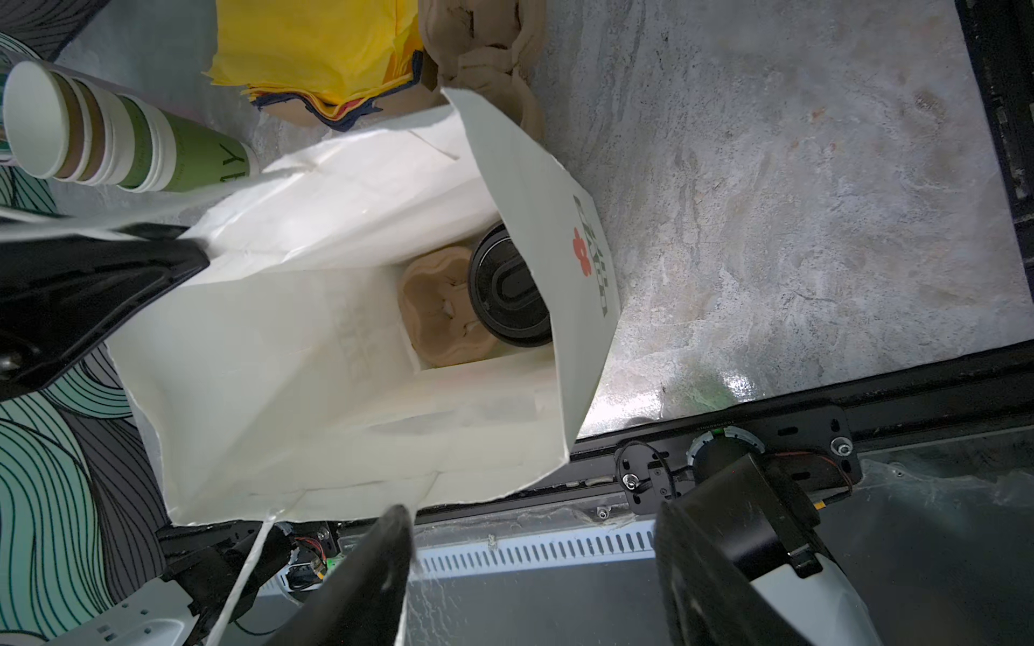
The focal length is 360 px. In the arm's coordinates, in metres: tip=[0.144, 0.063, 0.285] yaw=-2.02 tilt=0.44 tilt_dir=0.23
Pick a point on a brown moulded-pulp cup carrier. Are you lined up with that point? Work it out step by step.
Brown moulded-pulp cup carrier: pixel (442, 313)
Where the gripper would land: (610, 337)
Gap right in the image ≈ -0.169 m
Gap up in the image ≈ 0.021 m
Image right, in the arm's axes = (cos(yaw), sin(yaw)) = (cos(-2.02), sin(-2.02)) = (-0.434, -0.901)
Image up, in the arm's axes = (-sin(yaw), cos(yaw)) = (0.901, -0.434)
Move = gap right · image right + gap up · image up = -0.169 · (-0.434, -0.901) + 0.021 · (0.901, -0.434) = (0.092, 0.143) m
Target = tip + move = (0.144, 0.063) + (0.092, 0.143) = (0.236, 0.206) m
Distance to move = √(0.092² + 0.143²) = 0.170 m
Lined up (within 0.02 m)? 0.170 ≥ 0.02, so no
